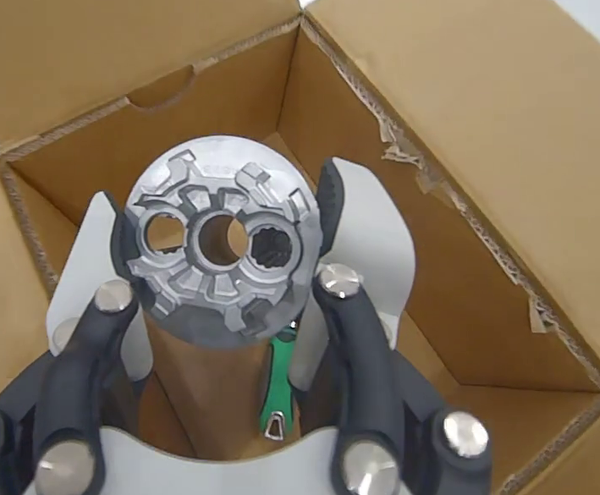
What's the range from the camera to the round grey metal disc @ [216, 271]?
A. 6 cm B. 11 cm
B.
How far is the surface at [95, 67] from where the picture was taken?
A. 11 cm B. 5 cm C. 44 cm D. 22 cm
D.
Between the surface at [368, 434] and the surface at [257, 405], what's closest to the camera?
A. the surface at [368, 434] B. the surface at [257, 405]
A.
